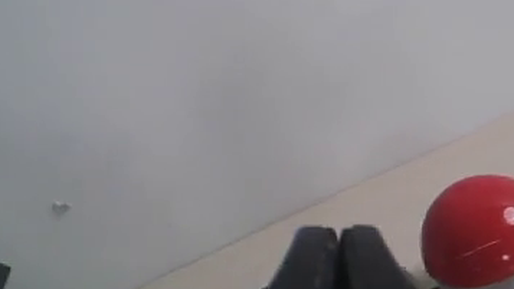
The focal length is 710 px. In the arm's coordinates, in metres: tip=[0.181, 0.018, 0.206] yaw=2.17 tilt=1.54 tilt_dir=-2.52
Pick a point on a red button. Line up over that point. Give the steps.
Red button: pixel (488, 225)
Spot straight below the gripper: below the image
Error right in the image ≈ -0.002 m
Error up in the image ≈ 0.279 m
Image right, in the arm's axes = (cos(yaw), sin(yaw)) = (cos(2.17), sin(2.17)) = (-0.564, 0.826)
Image up, in the arm's axes = (-sin(yaw), cos(yaw)) = (-0.826, -0.564)
Move = error right × image right + error up × image up = -0.002 × (-0.564, 0.826) + 0.279 × (-0.826, -0.564) = (-0.229, -0.159) m
New position = tip + move = (0.181, 0.018) + (-0.229, -0.159) = (-0.048, -0.141) m
Length of the move = √((-0.229)² + (-0.159)²) = 0.279 m
Lined up before moving (within 0.02 m)? 0.279 ≥ 0.02, so no
